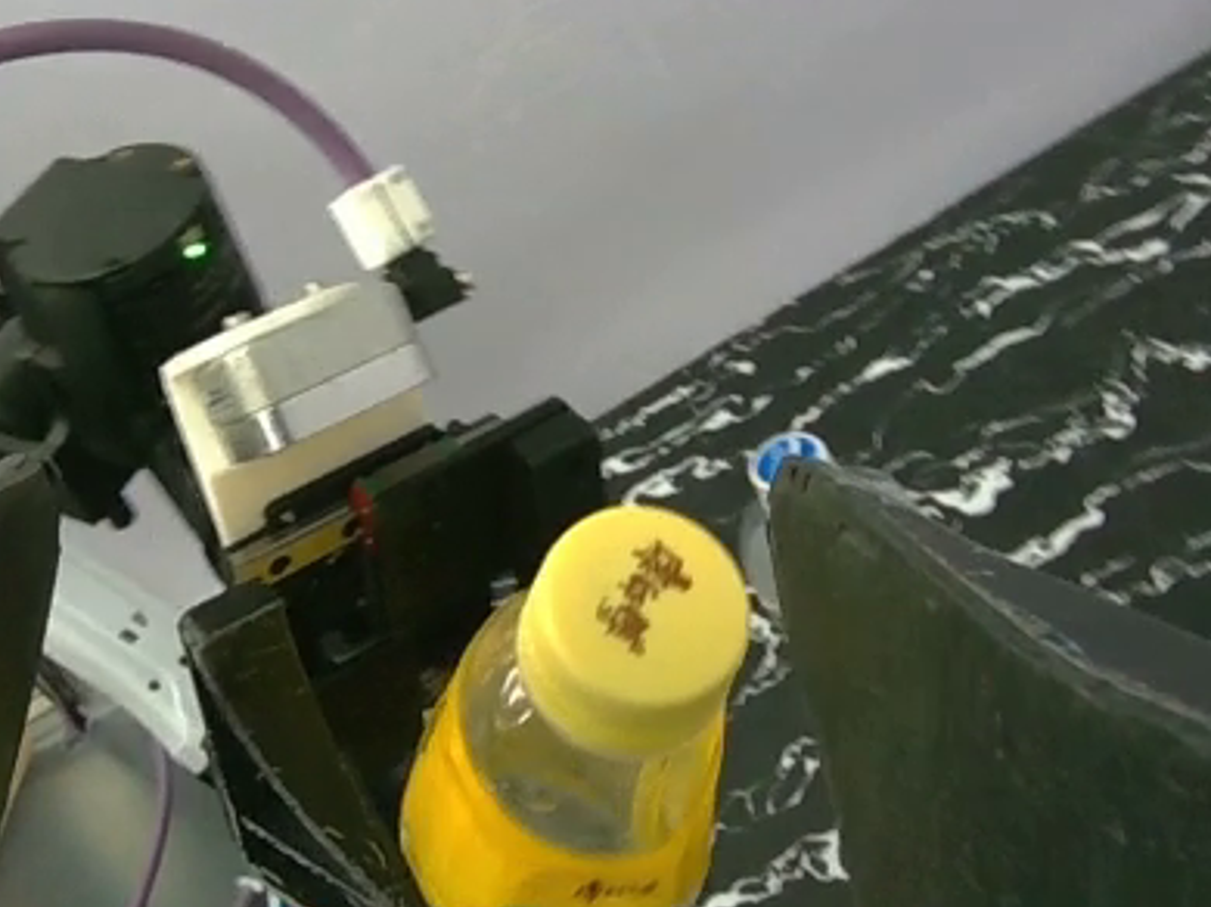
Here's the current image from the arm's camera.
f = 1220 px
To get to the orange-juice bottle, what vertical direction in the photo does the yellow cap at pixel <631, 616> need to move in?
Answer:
down
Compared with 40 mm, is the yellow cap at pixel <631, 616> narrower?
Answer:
yep
